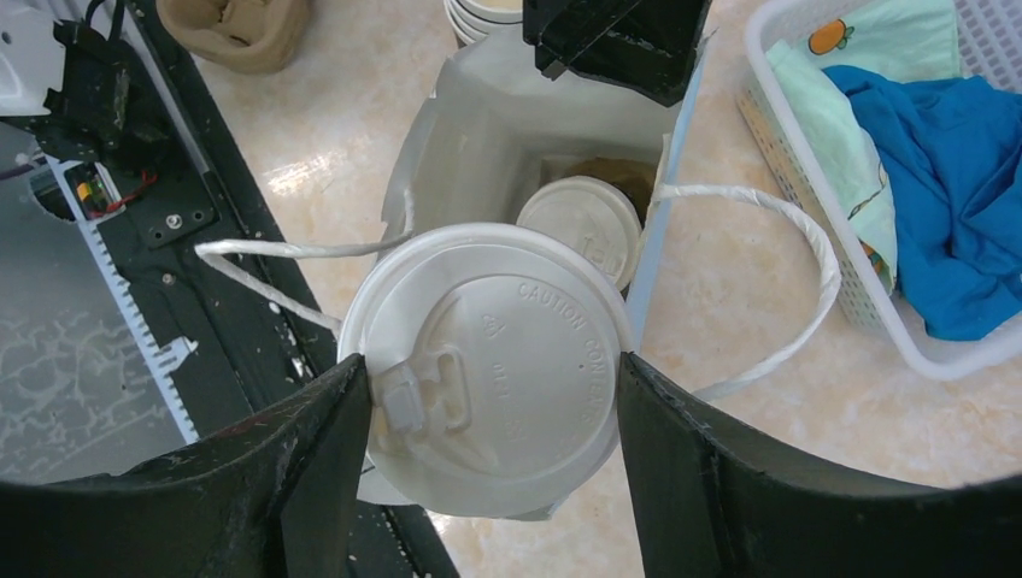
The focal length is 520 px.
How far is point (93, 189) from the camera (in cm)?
48.6
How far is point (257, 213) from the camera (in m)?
0.503
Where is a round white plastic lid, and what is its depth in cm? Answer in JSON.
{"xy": [487, 325], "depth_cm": 14.3}
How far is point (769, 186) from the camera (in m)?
0.530
